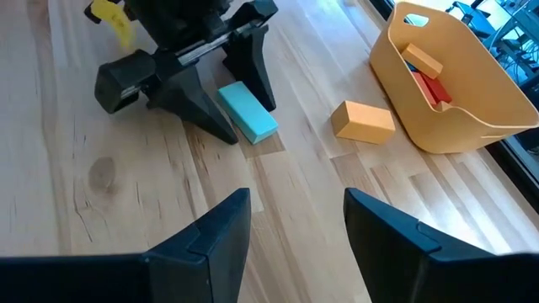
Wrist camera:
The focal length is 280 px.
[request] How wide is the teal block located at [257, 124] where the fingers would close on it?
[A] 1.8 inches
[B] 1.2 inches
[reply] B
[request] open gripper how much for the orange block located at [362, 122]?
[A] 0.8 inches
[B] 0.4 inches
[C] 1.5 inches
[D] 2.8 inches
[reply] C
[request] longest dimension the orange block located at [362, 122]
[A] 4.5 inches
[B] 0.9 inches
[C] 2.7 inches
[D] 1.6 inches
[reply] C
